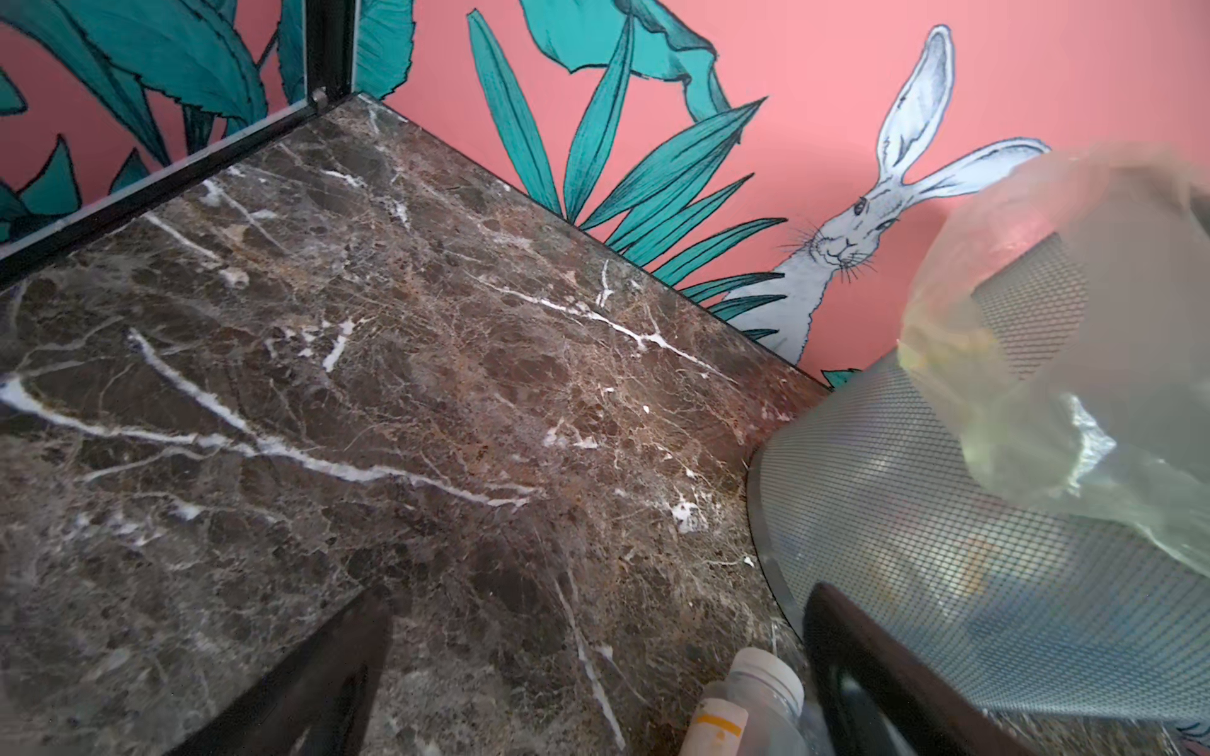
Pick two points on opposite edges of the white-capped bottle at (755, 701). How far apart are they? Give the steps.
Real size ≈ 5.9 cm
Opposite edges: (700, 701), (803, 701)
Size in pixels = 803 - 700 = 103 px
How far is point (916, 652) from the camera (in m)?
0.261
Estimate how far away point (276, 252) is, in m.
0.282
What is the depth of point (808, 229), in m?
0.454
